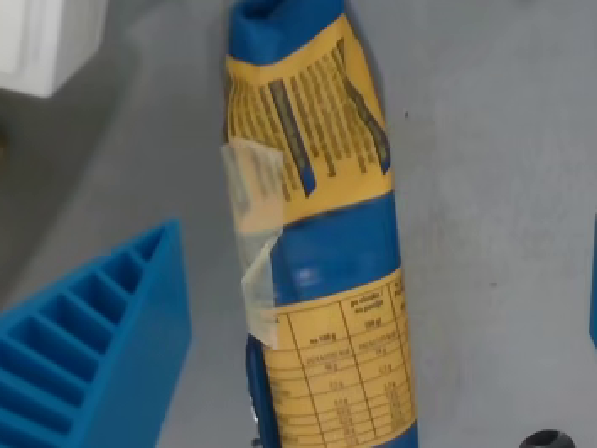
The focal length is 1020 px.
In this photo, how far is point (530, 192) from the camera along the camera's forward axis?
27.4 cm

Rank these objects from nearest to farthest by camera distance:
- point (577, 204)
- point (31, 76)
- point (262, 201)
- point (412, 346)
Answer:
1. point (31, 76)
2. point (262, 201)
3. point (577, 204)
4. point (412, 346)

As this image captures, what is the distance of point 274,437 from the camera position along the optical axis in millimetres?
283

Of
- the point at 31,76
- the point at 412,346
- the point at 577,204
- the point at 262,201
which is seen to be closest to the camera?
the point at 31,76

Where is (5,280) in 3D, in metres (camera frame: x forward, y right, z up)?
(0.293, -0.081, -0.016)

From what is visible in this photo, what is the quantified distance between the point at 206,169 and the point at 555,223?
3.80 inches

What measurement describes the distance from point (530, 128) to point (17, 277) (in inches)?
5.78

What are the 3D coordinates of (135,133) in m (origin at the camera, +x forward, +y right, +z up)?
(0.272, -0.042, 0.024)

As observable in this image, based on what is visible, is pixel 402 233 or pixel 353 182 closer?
pixel 353 182

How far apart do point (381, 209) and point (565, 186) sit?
54 millimetres

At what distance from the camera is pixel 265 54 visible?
0.22m

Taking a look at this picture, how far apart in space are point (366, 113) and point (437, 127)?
29mm

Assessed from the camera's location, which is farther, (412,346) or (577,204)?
(412,346)

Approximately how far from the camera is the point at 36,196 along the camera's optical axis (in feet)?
0.92

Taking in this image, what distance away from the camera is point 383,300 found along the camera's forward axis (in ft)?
0.86

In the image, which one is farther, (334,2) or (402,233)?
(402,233)

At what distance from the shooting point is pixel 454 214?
277mm

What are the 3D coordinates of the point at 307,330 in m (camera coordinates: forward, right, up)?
(0.262, 0.002, -0.028)

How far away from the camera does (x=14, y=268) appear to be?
0.29 metres

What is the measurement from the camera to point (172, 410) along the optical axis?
12.17 inches

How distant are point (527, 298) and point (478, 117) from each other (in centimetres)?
5.8

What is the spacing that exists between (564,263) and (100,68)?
13.6cm

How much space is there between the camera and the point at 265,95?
0.761 feet
